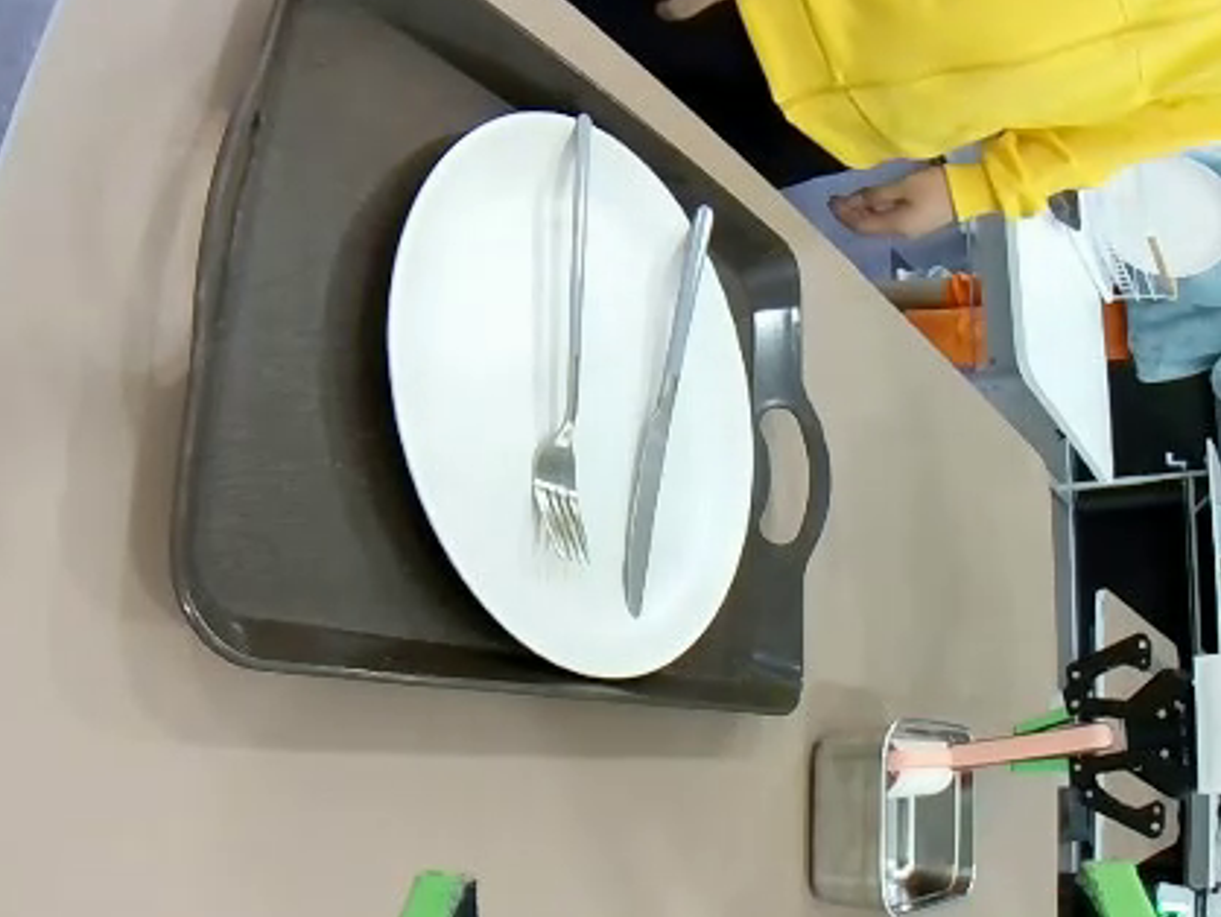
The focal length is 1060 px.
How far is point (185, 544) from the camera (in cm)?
28.6
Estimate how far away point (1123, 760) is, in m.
0.644
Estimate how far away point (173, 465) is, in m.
0.299
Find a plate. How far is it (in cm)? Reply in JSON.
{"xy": [489, 381], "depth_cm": 41.0}
